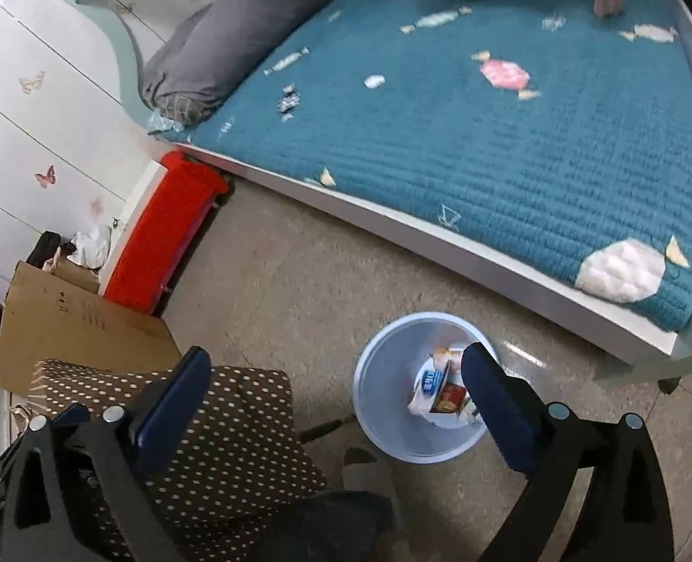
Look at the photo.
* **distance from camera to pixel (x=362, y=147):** 46.4 cm.
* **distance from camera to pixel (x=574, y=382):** 53.0 cm.
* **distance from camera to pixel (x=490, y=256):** 33.6 cm.
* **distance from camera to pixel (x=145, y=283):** 127.9 cm.
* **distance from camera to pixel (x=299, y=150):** 55.4 cm.
